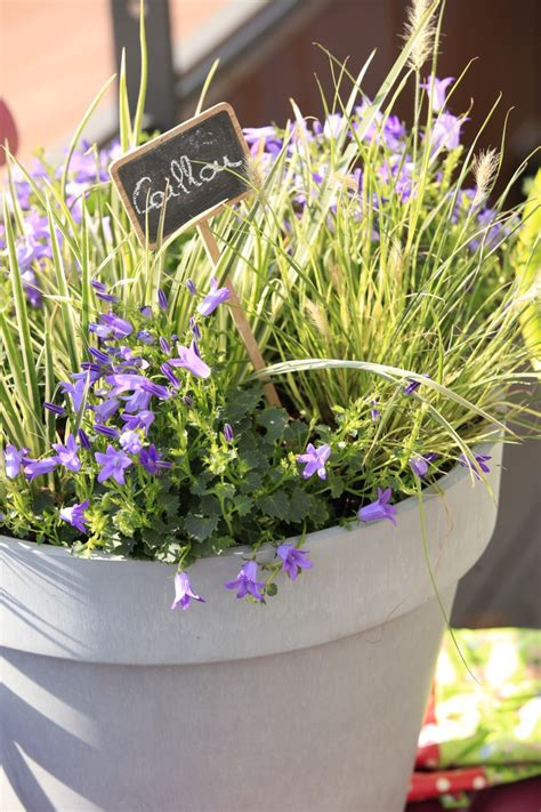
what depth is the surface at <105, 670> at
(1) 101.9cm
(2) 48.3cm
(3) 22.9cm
1
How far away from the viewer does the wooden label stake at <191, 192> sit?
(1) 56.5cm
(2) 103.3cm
2
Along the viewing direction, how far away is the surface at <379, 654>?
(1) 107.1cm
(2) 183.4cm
1
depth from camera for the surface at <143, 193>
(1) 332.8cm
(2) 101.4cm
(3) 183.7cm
2
